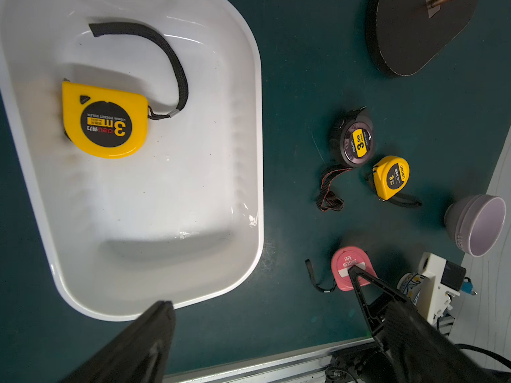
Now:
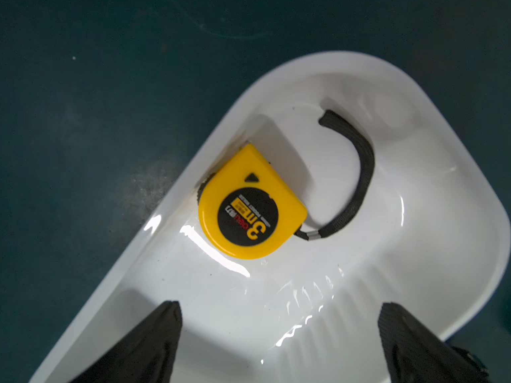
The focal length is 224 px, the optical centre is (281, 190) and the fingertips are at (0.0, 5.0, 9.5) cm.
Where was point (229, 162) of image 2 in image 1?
[63, 101]
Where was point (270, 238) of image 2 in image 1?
[134, 127]
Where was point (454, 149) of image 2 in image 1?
out of view
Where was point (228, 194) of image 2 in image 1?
[80, 119]
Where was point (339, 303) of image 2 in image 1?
[238, 143]
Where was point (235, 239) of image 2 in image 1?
[112, 143]
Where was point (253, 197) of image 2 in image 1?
[97, 109]
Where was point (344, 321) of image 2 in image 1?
[251, 151]
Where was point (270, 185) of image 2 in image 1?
[99, 95]
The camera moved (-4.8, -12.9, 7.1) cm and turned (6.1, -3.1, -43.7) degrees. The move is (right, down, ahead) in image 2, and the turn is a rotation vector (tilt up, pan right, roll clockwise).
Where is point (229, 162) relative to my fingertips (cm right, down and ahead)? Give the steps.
Same point in image 1: (63, 101)
Lens distortion: small
Without the rotation = (63, 101) rotated by (-6.1, 3.1, 43.7) degrees = (197, 21)
Parallax in y = 21 − 162 = -141 px
Pixels from centre = 21 − 190 = -169 px
Depth = (focal length × move down − pixels from centre × move ahead) / parallax = (224 × (-12.9) − (-169) × 7.1) / (-141) = (-2889.6 − (-1199.9)) / (-141) = -1689.7 / (-141) = 12.0 cm
Right of the camera = (x − centre x) × depth / focal length = (229 − 281) × 12.0 / 224 = -2.8 cm
Down from the camera = (y − centre y) × depth / focal length = (162 − 190) × 12.0 / 224 = -1.5 cm
From the fingertips = (right, down, depth) − fingertips = (-2.8, -1.5, 12.0) − (0.0, 5.0, 9.5) = (-2.8, -6.5, 2.5) cm
If I closed now, would that point be between the fingertips? no
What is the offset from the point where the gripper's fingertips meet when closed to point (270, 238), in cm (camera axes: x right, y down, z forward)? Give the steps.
Same point in image 1: (134, 127)
Lens distortion: small
Without the rotation = (134, 127) rotated by (-6.1, 3.1, 43.7) degrees = (225, 78)
Parallax in y = 78 − 238 = -160 px
Pixels from centre = 78 − 190 = -112 px
Depth = (focal length × move down − pixels from centre × move ahead) / parallax = (224 × (-12.9) − (-112) × 7.1) / (-160) = (-2889.6 − (-795.2)) / (-160) = -2094.4 / (-160) = 13.1 cm
Right of the camera ≈ -0.6 cm
Down from the camera ≈ 2.6 cm
From the fingertips = (right, down, depth) − fingertips = (-0.6, 2.6, 13.1) − (0.0, 5.0, 9.5) = (-0.6, -2.4, 3.6) cm
If I closed now, would that point be between the fingertips? no
